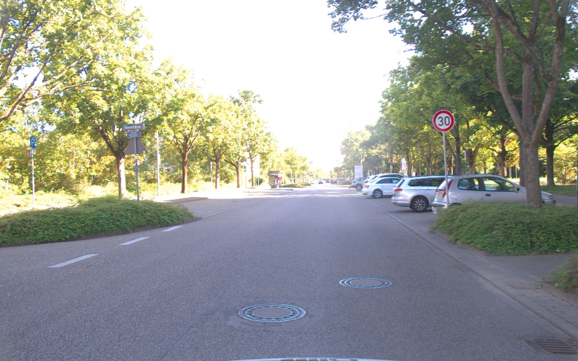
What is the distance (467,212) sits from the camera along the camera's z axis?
11254 mm

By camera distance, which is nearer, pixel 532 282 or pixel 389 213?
pixel 532 282

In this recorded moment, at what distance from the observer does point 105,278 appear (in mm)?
7788

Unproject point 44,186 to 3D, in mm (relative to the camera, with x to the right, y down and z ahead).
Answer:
(-14041, 478, 27375)

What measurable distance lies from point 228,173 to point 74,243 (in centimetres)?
5816

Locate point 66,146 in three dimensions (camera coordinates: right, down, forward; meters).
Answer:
(-14.89, -1.94, 31.77)

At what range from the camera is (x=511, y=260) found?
8436 millimetres

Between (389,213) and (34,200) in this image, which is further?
(34,200)

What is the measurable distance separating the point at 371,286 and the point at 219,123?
31.6 meters

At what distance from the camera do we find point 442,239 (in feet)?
38.7

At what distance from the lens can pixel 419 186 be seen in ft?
66.9

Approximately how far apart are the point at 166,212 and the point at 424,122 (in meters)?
25.4

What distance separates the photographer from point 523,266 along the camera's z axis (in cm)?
787

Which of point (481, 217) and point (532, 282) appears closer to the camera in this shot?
point (532, 282)

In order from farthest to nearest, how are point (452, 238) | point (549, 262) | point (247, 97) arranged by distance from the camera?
point (247, 97), point (452, 238), point (549, 262)

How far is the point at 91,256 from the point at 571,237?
31.1 ft

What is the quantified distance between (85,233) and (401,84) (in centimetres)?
2694

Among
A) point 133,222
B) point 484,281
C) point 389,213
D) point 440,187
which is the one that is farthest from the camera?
point 389,213

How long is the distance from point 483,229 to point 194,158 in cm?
5259

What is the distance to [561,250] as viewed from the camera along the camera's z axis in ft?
29.7

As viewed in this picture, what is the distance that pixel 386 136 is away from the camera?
1937 inches

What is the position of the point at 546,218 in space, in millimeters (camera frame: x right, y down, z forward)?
(4959, 761, 9549)

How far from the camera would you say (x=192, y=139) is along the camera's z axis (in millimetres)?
42863
